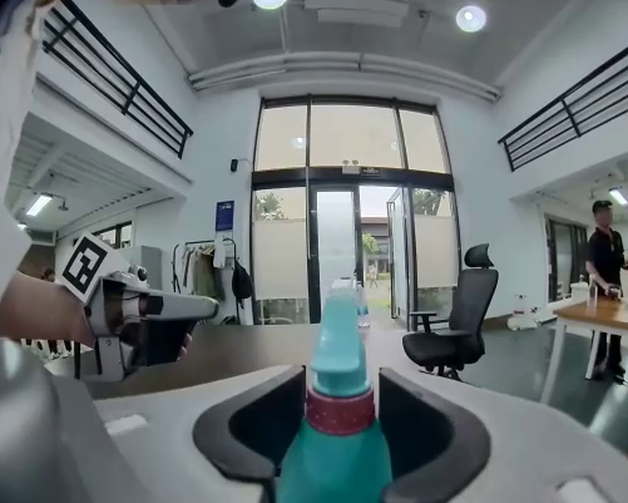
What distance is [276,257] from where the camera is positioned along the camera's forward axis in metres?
2.945

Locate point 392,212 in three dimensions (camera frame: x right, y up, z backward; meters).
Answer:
(1.378, 0.715, -3.164)

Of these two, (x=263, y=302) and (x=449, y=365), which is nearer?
(x=449, y=365)

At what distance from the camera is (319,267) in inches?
112.50

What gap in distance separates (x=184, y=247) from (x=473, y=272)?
3.340m

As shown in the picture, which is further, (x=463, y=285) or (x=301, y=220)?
(x=301, y=220)

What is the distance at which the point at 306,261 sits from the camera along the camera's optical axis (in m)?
2.896

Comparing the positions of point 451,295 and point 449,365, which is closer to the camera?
point 449,365

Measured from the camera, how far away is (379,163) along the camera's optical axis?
9.712 ft

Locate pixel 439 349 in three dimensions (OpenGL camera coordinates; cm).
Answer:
(85.8, -67.3, -102.8)

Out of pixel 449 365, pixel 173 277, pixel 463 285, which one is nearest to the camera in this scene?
pixel 449 365

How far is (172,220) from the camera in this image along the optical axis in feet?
9.224

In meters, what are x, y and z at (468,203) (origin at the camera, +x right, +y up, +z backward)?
(2.438, 0.847, -2.446)

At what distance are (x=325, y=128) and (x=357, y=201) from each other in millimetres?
1484

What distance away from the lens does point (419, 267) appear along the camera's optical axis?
269.9 centimetres

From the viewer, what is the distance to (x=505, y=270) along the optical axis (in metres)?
2.254

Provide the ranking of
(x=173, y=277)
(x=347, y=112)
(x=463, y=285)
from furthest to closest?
1. (x=347, y=112)
2. (x=173, y=277)
3. (x=463, y=285)

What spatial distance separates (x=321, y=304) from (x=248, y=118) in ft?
10.940

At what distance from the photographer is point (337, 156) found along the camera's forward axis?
302.3cm

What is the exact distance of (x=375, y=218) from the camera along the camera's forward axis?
312.7 cm

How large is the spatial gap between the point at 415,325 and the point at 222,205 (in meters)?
3.475

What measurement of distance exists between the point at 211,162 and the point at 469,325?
3.857m

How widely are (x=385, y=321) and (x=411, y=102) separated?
14.309ft
